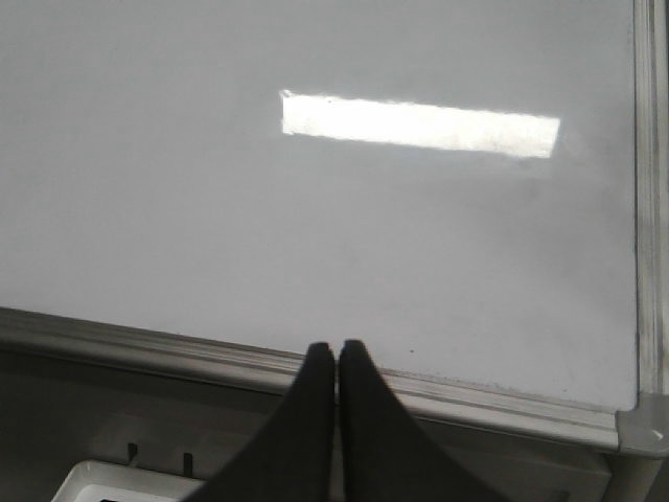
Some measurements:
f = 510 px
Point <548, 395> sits 26 cm from the camera.
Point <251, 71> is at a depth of 32 cm.
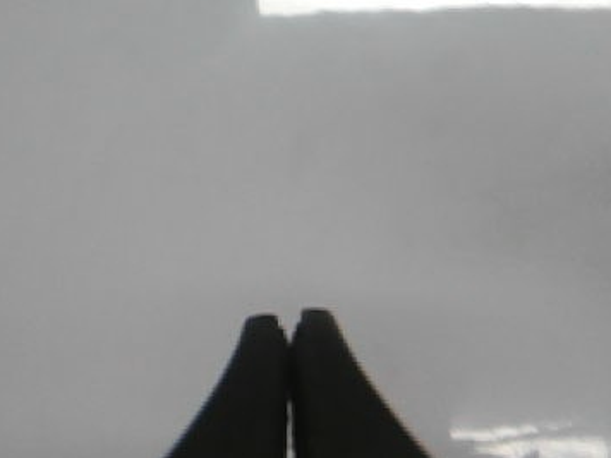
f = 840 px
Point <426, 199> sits 31 cm from the camera.
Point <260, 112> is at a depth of 33 cm.
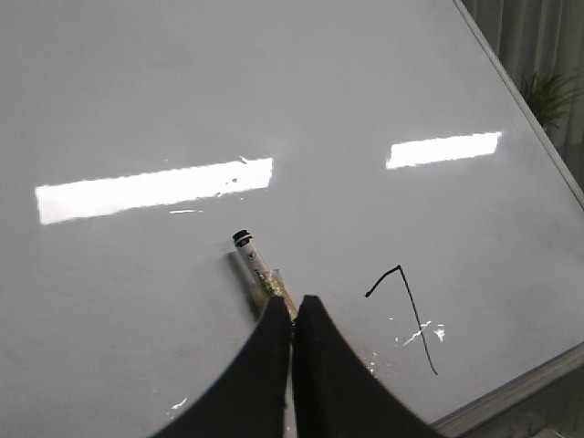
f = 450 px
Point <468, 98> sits 58 cm from the camera.
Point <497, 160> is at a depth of 55 cm.
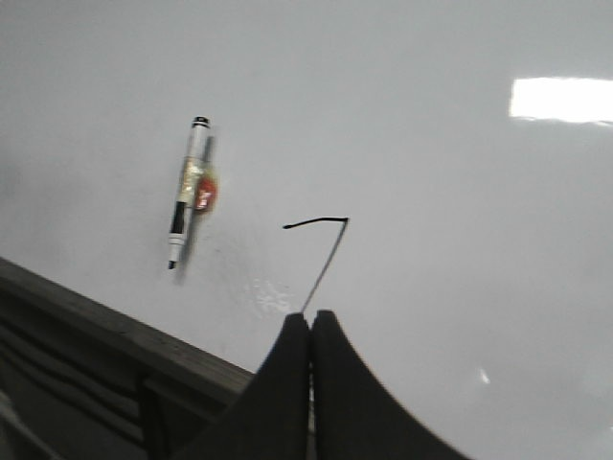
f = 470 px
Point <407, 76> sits 36 cm from the camera.
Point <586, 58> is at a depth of 30 cm.
